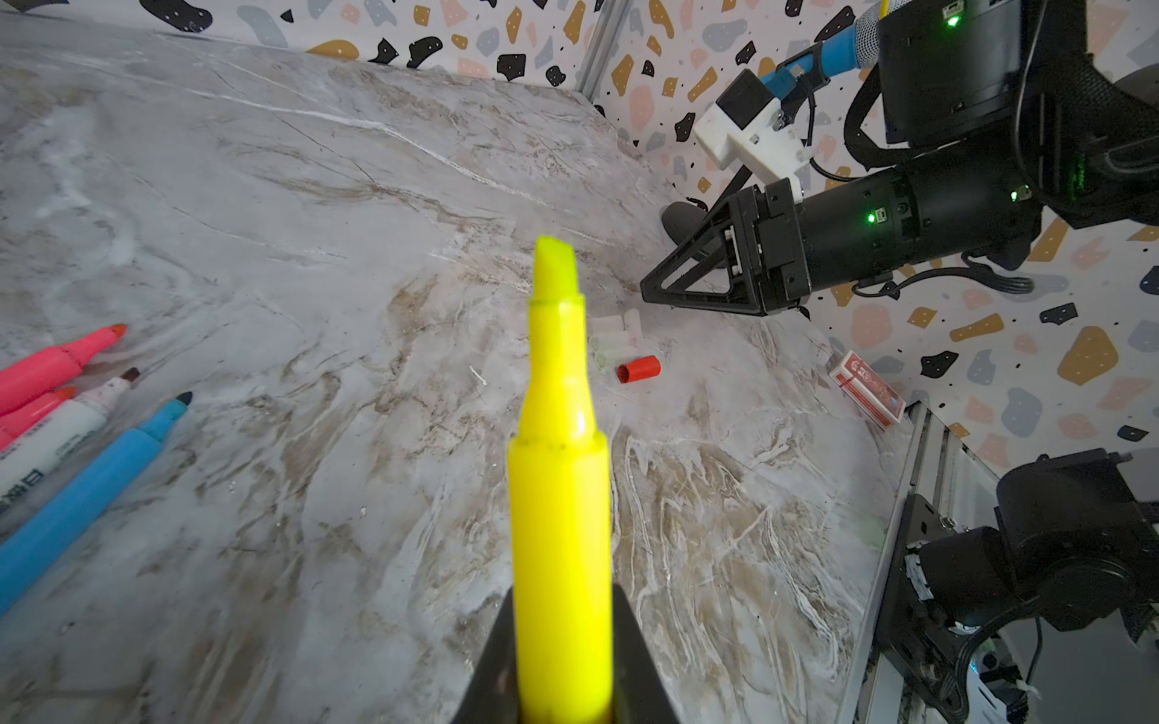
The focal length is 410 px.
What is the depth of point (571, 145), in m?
0.568
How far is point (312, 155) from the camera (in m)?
0.341
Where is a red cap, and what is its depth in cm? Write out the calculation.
Pixel: (637, 370)
Edge pixels: (617, 376), (660, 363)
Span in pixels = sqrt((660 - 617)^2 + (376 - 363)^2) = 45 px
True span ≈ 4.0 cm
Distance from the camera = focal length * true span / span in pixels = 410 * 4.0 / 45 = 36.4 cm
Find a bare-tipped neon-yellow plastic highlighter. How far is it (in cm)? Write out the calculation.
Pixel: (557, 454)
Edge pixels: (509, 482), (608, 479)
Span in pixels = sqrt((608 - 509)^2 + (482 - 479)^2) = 99 px
True span ≈ 1.4 cm
Distance from the camera = focal length * true span / span in pixels = 410 * 1.4 / 99 = 5.8 cm
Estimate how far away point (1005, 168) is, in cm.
20.7
